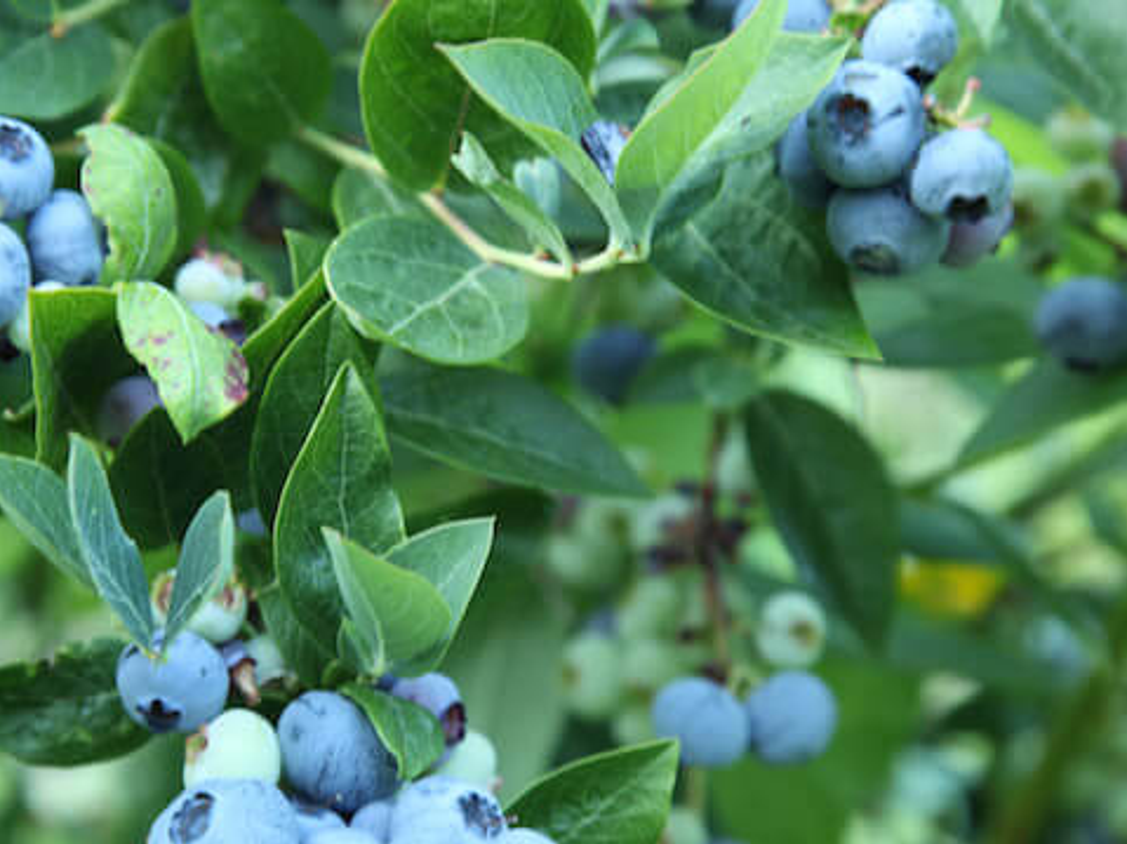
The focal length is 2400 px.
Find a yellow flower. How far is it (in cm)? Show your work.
Pixel: (949, 586)
Endpoints: (902, 579), (998, 593)
Size in the image = √((998 − 902)² + (593 − 579)²) = 97 px
True size ≈ 1.8 cm
Depth = focal length × true size / size in the image = 2400 × 1.8 / 97 = 44.5 cm
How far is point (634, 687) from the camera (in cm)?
34.7
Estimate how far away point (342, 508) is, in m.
0.263
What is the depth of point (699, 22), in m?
0.299
